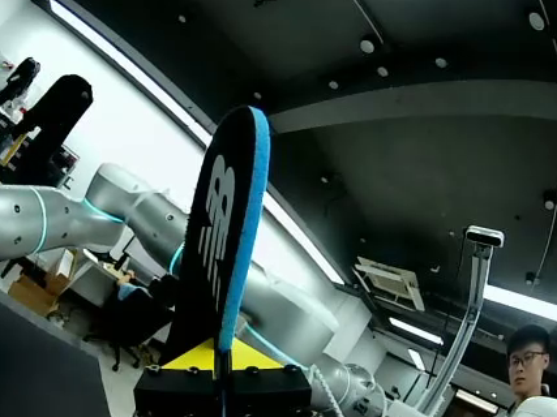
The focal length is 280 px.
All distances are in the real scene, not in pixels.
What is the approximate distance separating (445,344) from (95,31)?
711.2 cm

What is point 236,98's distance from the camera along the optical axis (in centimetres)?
316.1

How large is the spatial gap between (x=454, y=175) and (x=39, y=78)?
4.490 meters

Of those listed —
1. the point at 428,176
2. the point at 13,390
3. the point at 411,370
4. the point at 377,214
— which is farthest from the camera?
the point at 411,370

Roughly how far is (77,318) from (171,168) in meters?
2.090

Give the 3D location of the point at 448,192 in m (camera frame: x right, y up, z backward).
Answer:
(1.832, 0.214, -2.548)

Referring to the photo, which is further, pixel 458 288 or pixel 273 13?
pixel 458 288

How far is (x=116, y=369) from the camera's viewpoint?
1894mm

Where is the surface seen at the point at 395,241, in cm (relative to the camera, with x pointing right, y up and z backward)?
(179.2, -45.5, -388.5)

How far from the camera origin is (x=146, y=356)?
2.629 meters

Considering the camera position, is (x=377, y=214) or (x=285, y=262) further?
(x=285, y=262)

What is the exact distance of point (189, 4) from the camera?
2.337 metres

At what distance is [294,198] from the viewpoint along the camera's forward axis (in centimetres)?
375.3

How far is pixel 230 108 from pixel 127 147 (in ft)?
4.243

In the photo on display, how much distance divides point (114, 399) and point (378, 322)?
499.1 centimetres

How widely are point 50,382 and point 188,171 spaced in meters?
3.004

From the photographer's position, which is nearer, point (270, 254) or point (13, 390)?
point (13, 390)

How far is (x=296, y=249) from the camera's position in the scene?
439.0 cm

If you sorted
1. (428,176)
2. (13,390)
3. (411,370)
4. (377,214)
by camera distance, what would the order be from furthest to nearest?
(411,370) → (377,214) → (428,176) → (13,390)

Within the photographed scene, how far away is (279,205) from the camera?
12.056 ft

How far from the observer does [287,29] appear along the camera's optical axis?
2.171 m

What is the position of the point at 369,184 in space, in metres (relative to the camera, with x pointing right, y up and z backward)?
(1.172, 0.319, -3.383)

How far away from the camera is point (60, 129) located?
1.544 m
